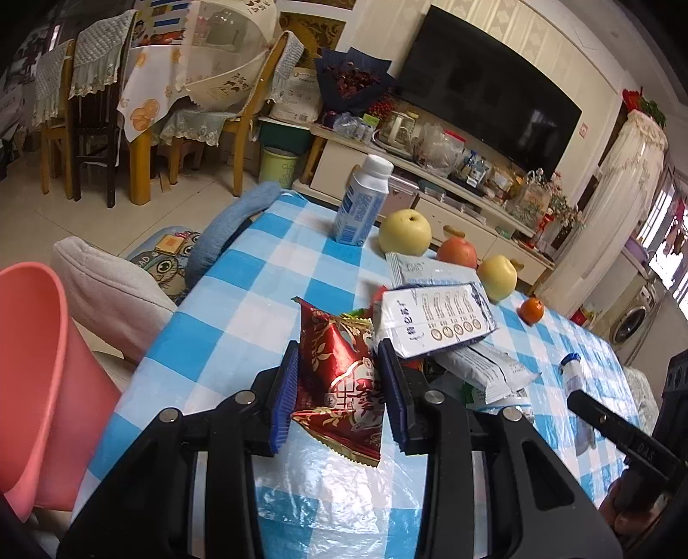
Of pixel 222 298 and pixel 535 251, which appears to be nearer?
pixel 222 298

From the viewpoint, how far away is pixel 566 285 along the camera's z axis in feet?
4.434

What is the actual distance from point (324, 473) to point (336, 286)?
0.677 ft

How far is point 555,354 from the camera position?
37.6 cm

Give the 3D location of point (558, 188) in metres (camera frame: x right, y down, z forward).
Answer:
(1.577, -0.666, 1.329)

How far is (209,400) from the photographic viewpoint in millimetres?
164

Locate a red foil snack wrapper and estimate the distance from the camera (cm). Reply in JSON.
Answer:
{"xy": [340, 383], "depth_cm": 10.0}

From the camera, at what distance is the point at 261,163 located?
1391mm

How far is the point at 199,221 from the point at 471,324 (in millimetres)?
1162

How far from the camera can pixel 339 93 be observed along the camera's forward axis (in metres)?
1.070

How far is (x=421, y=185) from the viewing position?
4.336ft

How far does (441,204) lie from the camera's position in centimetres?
131.3

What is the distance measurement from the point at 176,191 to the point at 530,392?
1.569m

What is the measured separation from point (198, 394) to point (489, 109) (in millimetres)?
1784

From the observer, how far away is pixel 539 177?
4.109ft

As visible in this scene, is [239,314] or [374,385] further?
[239,314]

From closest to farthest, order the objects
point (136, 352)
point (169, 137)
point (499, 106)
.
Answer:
point (136, 352), point (169, 137), point (499, 106)

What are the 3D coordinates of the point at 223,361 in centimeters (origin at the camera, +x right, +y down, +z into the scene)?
(-9.4, 6.6, 19.3)
